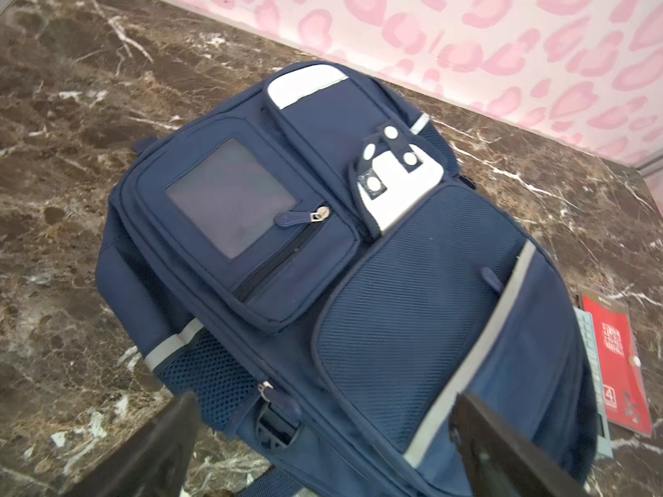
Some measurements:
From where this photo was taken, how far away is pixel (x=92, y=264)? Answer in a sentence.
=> Pixel (x=92, y=264) sits about 24.2 centimeters away.
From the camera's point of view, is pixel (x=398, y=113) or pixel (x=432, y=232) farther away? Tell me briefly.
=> pixel (x=398, y=113)
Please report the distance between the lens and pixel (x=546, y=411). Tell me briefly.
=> Estimated at 20.6 centimeters.
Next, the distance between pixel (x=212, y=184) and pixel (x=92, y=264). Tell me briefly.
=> Roughly 13.2 centimeters in a straight line.
